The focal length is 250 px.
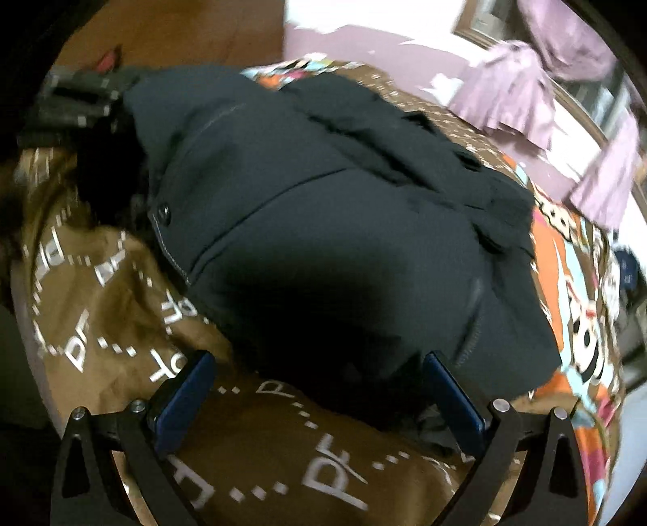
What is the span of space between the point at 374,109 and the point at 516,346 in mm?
396

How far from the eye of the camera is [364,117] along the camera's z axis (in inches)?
11.20

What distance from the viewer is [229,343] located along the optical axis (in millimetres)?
151

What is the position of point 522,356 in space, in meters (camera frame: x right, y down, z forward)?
(0.155, 0.058, 0.136)

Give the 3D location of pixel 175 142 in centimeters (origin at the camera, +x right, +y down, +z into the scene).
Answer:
(-8.6, -8.3, 11.3)

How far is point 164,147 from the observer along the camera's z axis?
0.115 metres

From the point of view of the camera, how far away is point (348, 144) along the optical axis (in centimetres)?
25.5

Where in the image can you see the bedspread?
(101, 291)

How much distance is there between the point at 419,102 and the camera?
2.528 ft

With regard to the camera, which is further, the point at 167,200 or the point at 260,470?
the point at 167,200

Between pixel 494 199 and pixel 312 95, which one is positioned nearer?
pixel 494 199

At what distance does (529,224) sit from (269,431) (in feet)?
1.219

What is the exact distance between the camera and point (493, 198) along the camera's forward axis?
272mm

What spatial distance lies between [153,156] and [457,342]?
220 millimetres

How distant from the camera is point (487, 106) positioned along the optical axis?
669 millimetres

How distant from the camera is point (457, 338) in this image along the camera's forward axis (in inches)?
5.04

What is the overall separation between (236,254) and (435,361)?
10.2cm

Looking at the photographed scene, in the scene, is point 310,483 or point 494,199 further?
point 494,199
